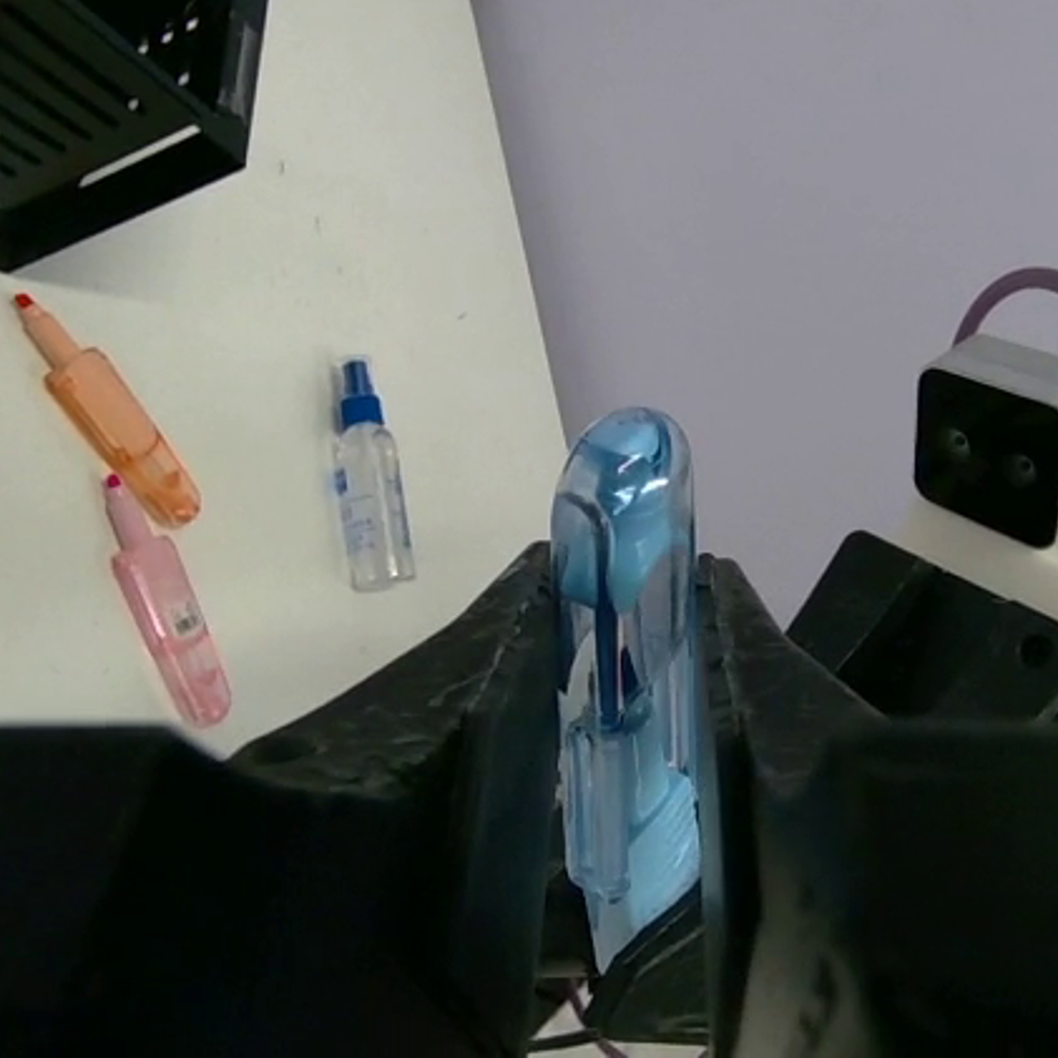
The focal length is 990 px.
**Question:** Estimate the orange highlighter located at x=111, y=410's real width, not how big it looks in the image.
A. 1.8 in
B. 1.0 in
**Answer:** B. 1.0 in

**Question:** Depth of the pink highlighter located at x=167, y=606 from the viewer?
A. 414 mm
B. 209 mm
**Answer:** A. 414 mm

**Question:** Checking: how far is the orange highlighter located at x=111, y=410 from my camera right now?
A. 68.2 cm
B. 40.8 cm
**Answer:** B. 40.8 cm

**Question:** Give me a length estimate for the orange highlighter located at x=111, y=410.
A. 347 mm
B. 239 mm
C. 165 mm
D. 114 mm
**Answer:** D. 114 mm

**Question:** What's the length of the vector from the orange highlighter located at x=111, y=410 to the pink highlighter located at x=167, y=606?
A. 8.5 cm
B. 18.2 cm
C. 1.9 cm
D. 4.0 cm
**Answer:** A. 8.5 cm

